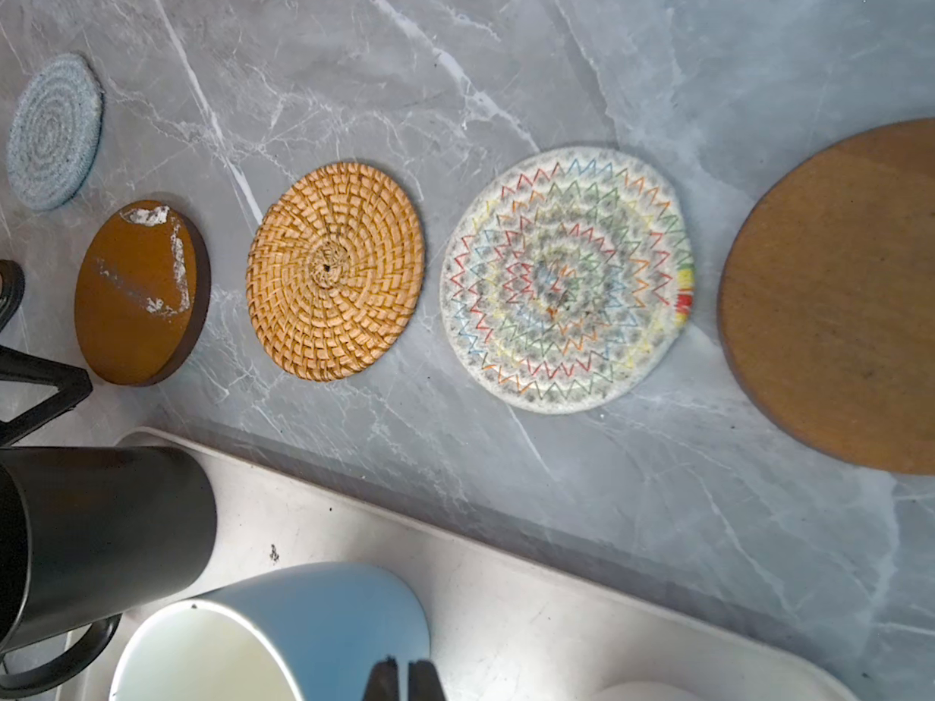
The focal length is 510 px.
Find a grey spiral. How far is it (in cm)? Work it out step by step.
Pixel: (56, 132)
Opposite edges: (35, 211), (77, 53)
Span in the image = √((77 - 35)² + (211 - 53)²) = 163 px
True span ≈ 11.2 cm
Depth = focal length · true span / span in the image = 510 · 11.2 / 163 = 35.0 cm
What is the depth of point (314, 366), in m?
0.265
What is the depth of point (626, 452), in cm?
20.6
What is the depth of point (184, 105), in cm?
32.8
